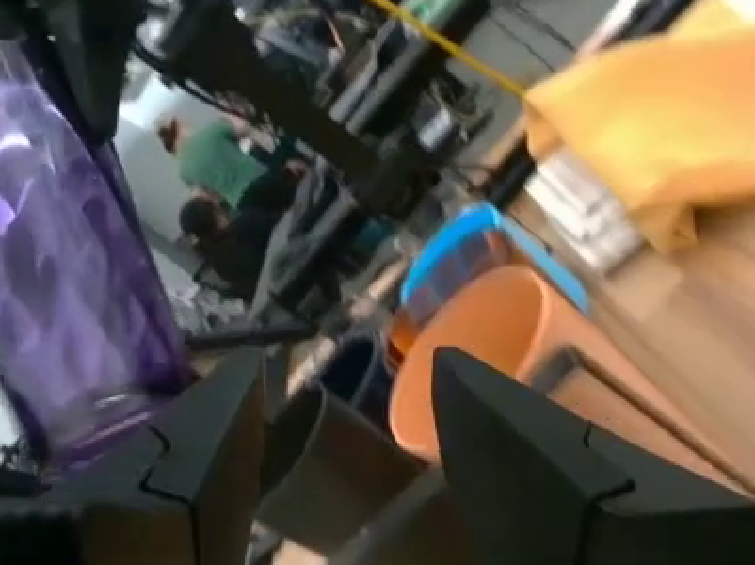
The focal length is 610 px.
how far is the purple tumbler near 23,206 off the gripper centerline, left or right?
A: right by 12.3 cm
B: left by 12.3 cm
B
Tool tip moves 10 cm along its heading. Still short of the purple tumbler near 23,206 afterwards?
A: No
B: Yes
B
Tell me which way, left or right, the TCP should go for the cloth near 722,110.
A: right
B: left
A
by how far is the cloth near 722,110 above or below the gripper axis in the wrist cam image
up by 1.0 cm
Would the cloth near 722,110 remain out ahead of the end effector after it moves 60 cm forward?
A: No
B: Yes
A
